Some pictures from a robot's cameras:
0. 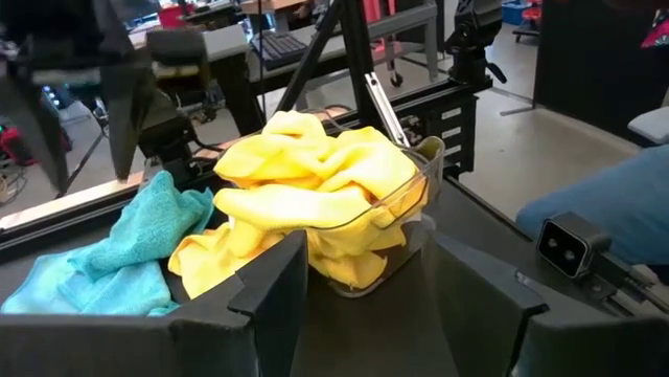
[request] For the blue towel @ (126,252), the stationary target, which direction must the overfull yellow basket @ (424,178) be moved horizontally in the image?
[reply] left
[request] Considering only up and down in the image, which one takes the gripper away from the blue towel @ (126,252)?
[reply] up
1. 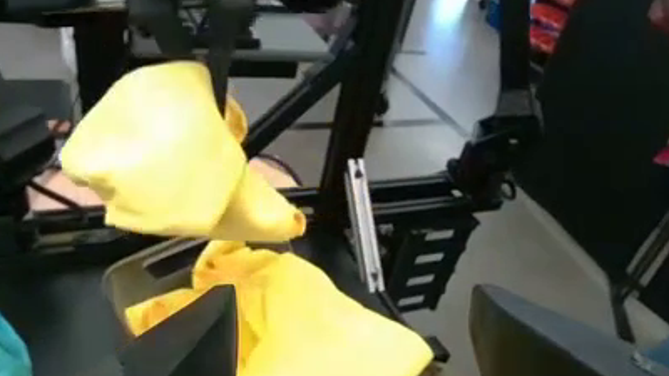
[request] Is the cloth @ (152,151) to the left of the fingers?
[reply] yes
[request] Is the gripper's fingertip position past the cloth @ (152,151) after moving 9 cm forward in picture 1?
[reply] no
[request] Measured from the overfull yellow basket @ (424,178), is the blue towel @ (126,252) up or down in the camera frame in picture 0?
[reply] down
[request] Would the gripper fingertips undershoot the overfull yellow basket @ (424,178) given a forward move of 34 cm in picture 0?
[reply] no
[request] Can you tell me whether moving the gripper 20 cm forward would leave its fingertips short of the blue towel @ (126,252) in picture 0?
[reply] yes
